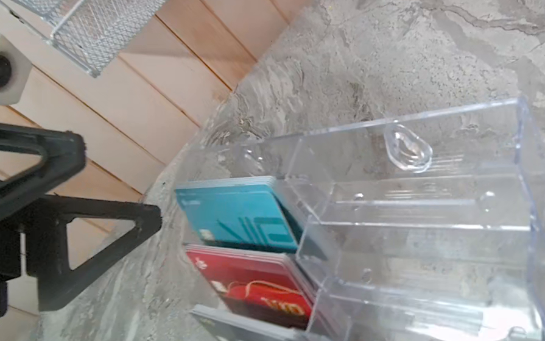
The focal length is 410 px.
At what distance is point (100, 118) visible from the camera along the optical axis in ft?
1.878

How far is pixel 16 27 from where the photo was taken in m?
0.511

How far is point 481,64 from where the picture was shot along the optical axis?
267 mm

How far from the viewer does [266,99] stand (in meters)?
0.467

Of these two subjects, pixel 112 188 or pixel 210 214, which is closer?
pixel 210 214

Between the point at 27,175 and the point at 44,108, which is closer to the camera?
the point at 27,175

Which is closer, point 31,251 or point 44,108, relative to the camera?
point 31,251

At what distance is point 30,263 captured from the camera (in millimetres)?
280

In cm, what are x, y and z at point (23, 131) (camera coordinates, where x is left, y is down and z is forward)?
(9.8, -1.6, 19.1)

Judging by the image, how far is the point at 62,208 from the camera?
11.22 inches

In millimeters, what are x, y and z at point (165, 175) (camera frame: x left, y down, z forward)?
(122, 5, 534)

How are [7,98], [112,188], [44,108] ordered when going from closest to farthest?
[7,98] < [44,108] < [112,188]

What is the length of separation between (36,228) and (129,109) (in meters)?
0.318

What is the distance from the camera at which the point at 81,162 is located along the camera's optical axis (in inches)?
7.51

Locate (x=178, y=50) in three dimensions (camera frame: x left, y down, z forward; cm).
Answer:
(11.8, -15.0, 57.4)

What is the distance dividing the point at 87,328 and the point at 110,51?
25.5 cm

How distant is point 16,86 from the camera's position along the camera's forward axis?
0.909 ft

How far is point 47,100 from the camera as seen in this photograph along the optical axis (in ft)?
1.797

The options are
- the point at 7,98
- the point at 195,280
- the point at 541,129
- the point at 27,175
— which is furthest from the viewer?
the point at 195,280

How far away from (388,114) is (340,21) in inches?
7.30

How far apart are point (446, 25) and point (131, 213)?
270 mm

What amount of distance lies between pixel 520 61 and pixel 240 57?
42.2 centimetres

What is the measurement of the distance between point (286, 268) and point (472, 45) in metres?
0.215
